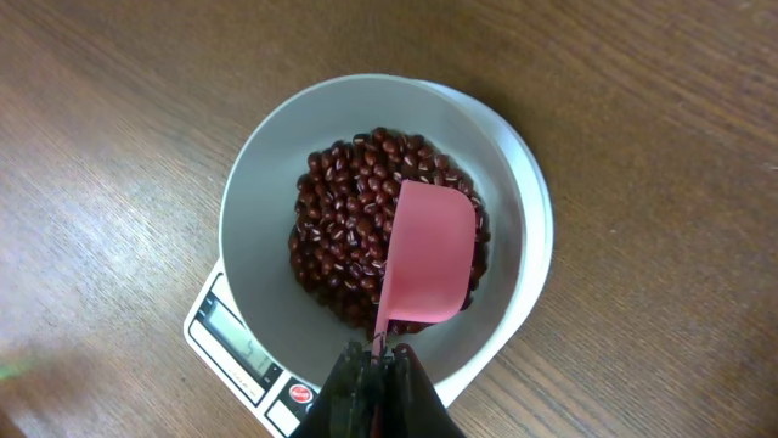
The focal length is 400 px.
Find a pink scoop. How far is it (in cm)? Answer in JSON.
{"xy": [433, 226], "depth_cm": 12.3}
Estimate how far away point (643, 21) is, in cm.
19.7
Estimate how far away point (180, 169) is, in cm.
27.9
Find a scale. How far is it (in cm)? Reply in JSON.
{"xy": [276, 396], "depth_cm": 23.4}
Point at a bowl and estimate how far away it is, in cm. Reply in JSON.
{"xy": [353, 104], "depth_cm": 16.2}
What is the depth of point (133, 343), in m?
0.29
